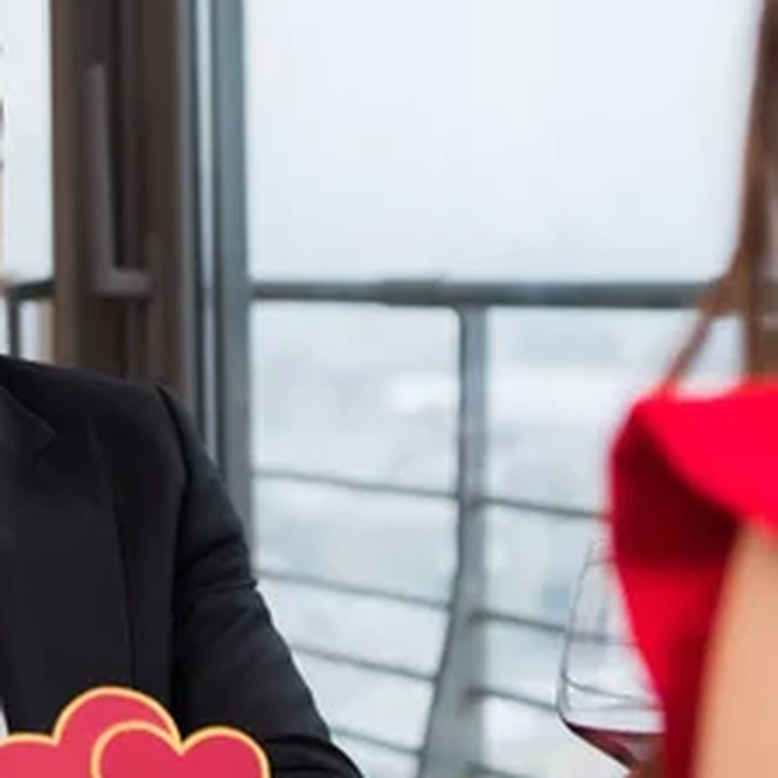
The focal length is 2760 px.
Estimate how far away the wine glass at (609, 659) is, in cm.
128.9
